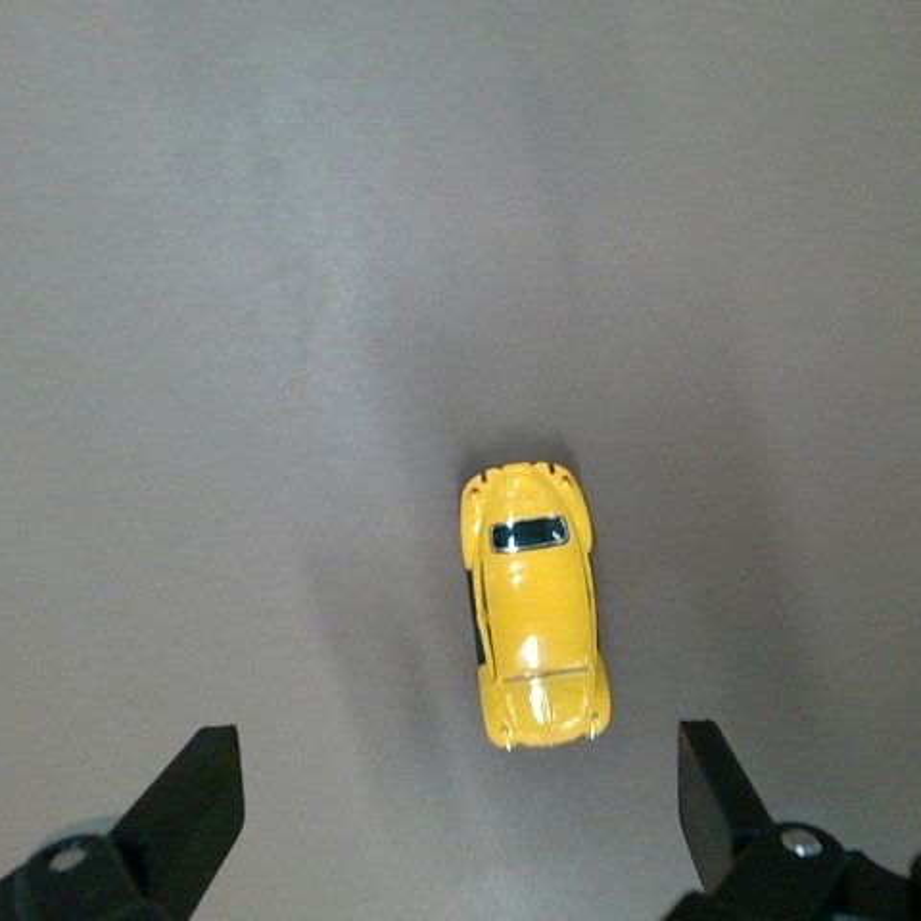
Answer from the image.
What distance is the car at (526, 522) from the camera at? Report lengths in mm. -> 261
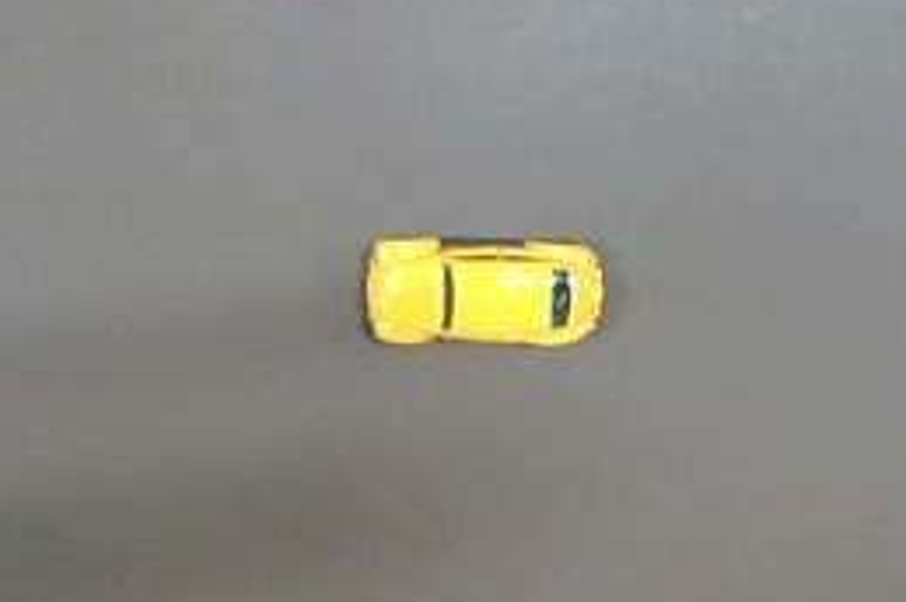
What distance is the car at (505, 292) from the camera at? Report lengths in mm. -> 600
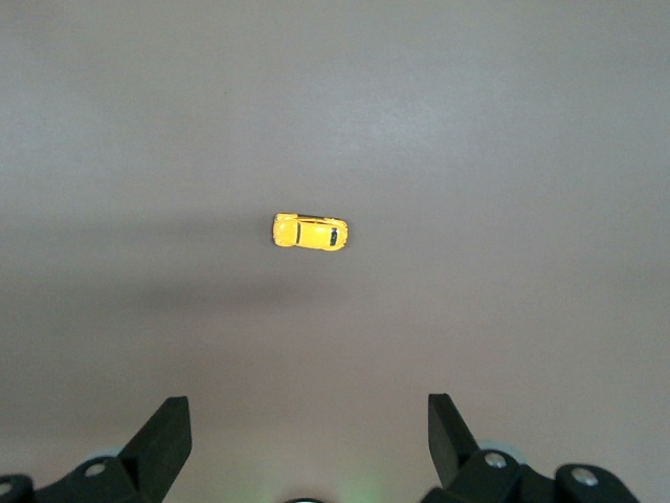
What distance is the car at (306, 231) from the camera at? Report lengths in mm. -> 572
